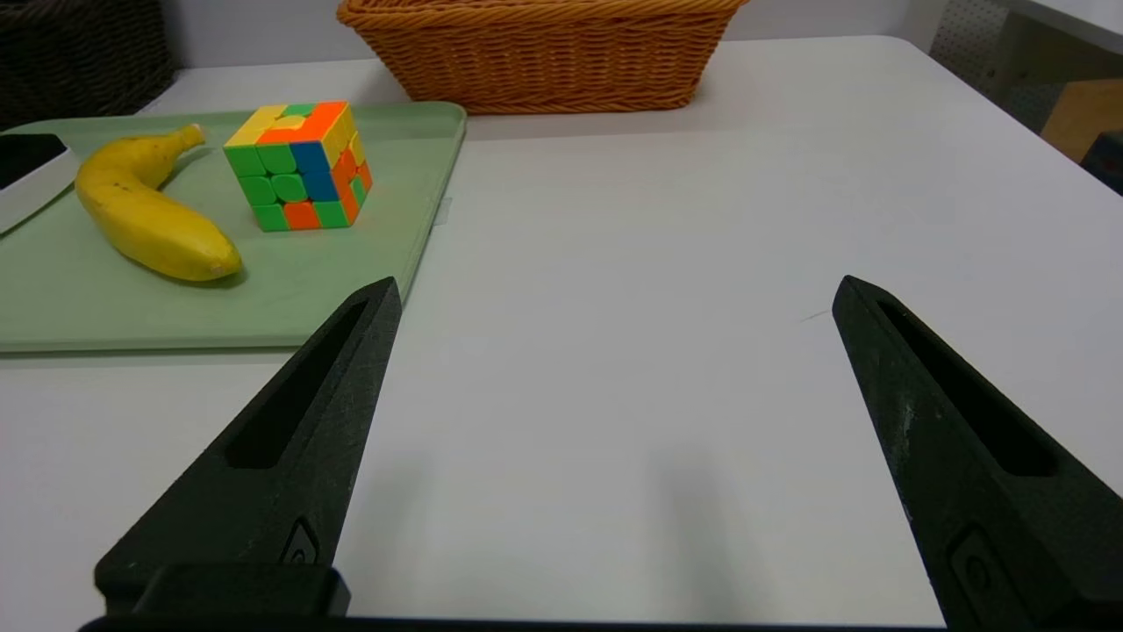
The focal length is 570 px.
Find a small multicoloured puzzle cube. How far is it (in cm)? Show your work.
Pixel: (294, 150)
Edges: (234, 171), (366, 162)
Size in the image = sqrt((366 - 234)**2 + (171 - 162)**2) = 132 px
Actual size ~ 7.4 cm
Depth = focal length * actual size / size in the image = 570 * 7.4 / 132 = 32.0 cm
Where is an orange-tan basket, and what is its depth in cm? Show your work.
Pixel: (497, 55)
Edges: (379, 57), (710, 57)
Size in the image = 710 - 379 = 331 px
Actual size ~ 24.2 cm
Depth = focal length * actual size / size in the image = 570 * 24.2 / 331 = 41.7 cm
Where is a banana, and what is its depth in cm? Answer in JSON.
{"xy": [158, 231], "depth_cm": 28.8}
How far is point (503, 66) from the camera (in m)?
0.422
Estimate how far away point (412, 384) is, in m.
0.245
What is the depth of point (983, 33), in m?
0.848
